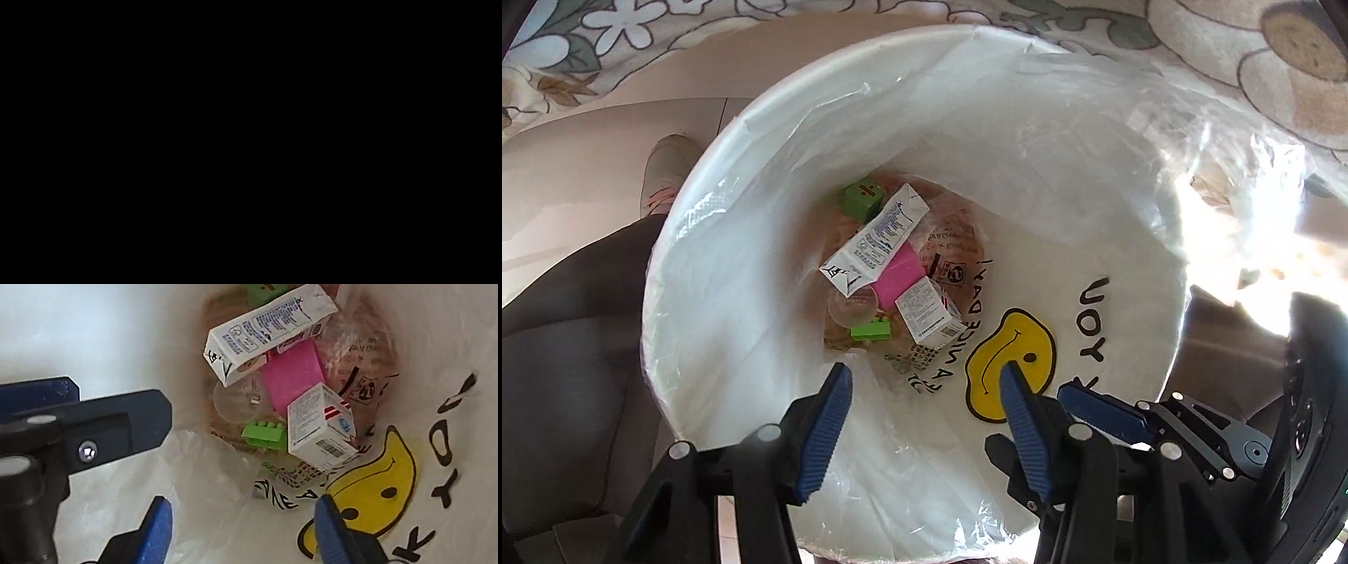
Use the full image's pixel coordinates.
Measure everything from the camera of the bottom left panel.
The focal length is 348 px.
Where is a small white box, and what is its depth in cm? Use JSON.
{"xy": [318, 423], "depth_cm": 26.9}
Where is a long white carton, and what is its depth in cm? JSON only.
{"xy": [267, 328], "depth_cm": 29.3}
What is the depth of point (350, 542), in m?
0.093
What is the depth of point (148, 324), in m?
0.256
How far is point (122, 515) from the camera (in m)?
0.193
